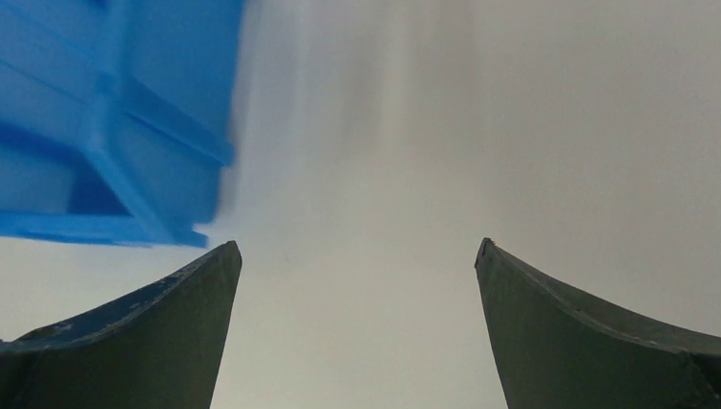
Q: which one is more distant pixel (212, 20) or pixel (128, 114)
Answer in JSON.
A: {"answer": "pixel (212, 20)"}
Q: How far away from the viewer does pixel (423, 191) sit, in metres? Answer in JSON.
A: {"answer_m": 0.251}
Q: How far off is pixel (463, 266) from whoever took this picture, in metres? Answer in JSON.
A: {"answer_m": 0.238}
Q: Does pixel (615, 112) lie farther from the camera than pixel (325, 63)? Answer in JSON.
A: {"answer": false}
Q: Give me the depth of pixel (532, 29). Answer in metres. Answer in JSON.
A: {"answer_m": 0.255}
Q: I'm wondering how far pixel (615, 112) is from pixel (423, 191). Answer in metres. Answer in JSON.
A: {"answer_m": 0.118}
